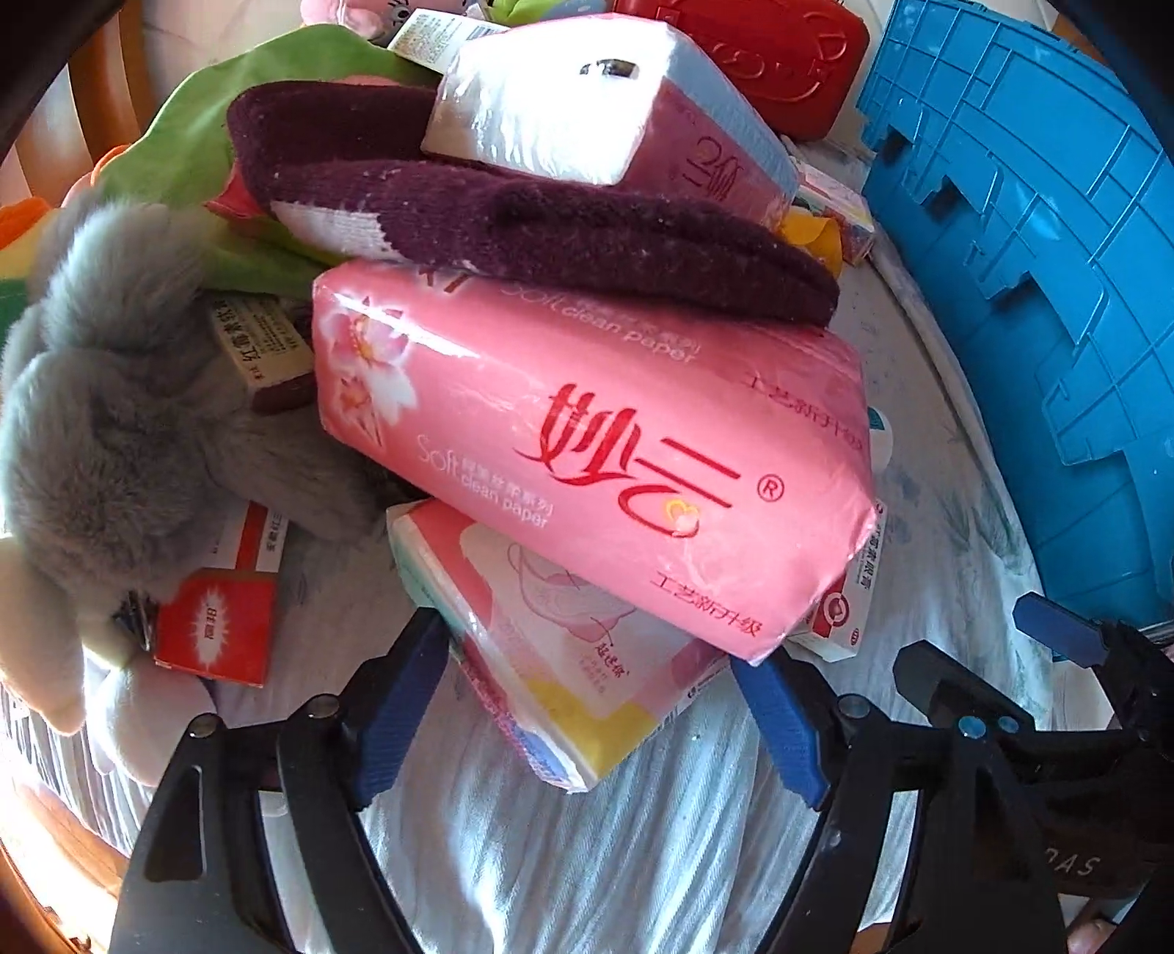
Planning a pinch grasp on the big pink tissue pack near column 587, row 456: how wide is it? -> Approx. 47 mm
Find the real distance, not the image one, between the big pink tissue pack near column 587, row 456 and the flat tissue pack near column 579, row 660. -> Approx. 48 mm
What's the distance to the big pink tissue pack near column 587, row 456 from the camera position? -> Approx. 68 mm
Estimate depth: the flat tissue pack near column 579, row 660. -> Approx. 93 mm
